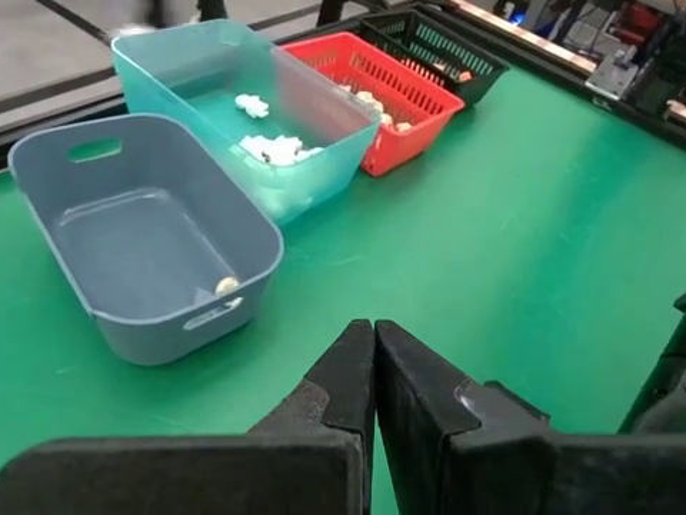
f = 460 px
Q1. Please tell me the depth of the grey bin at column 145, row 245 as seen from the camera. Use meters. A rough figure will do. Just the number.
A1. 0.30

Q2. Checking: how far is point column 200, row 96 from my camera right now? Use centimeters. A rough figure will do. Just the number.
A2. 42

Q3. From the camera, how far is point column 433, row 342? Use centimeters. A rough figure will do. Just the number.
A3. 31

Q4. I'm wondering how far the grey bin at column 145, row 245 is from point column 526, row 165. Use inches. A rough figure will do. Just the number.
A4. 16

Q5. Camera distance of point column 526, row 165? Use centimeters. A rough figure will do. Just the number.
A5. 50

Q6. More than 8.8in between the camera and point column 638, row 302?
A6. Yes

